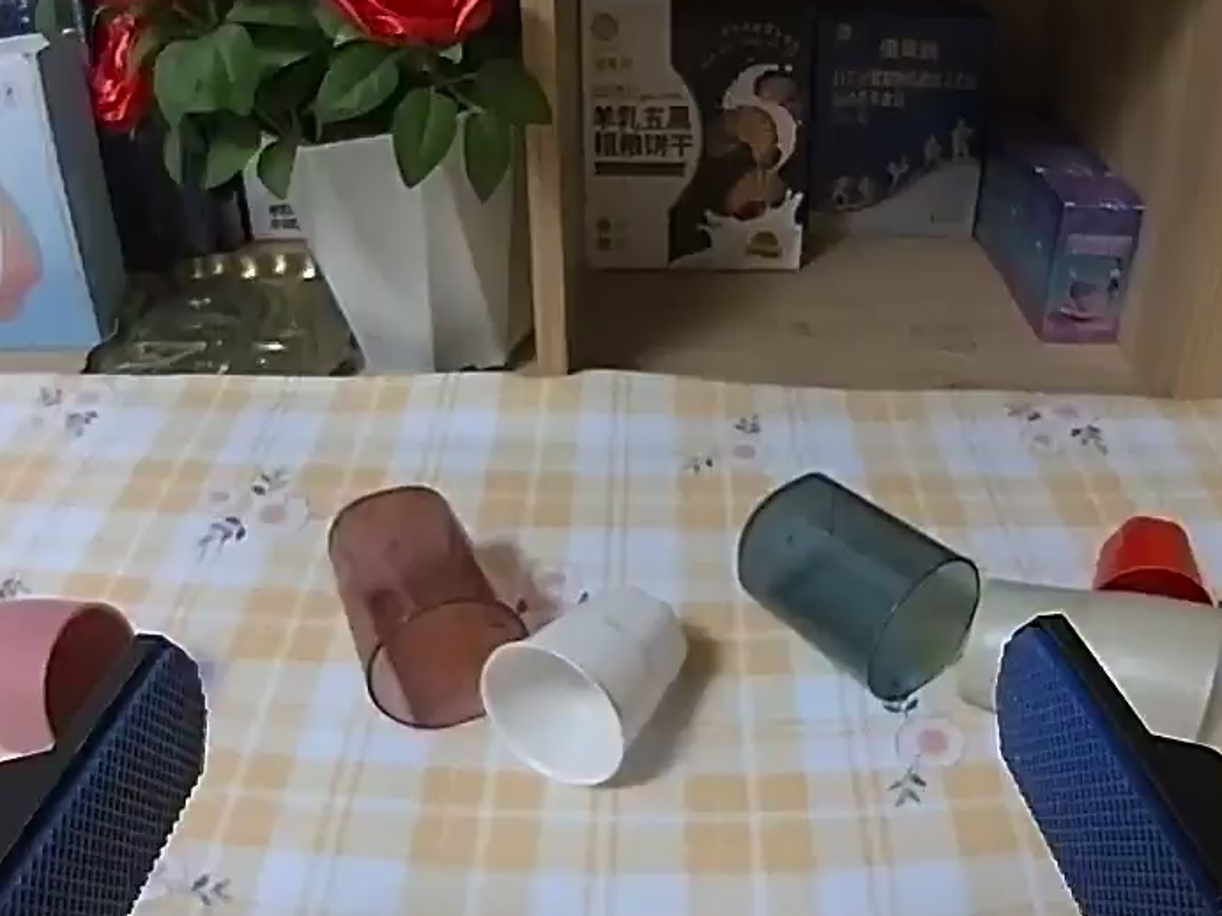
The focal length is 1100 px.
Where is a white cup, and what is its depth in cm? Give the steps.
Position in the image: (588, 685)
Opposite edges: (524, 761), (634, 590)
Size in the image = sqrt((634 - 524)^2 + (761 - 590)^2) = 203 px
Real size ≈ 8.4 cm
Distance = focal length * real size / size in the image = 1100 * 8.4 / 203 = 45.5 cm
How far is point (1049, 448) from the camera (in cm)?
61.2
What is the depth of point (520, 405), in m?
0.659
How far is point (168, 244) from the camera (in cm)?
89.0
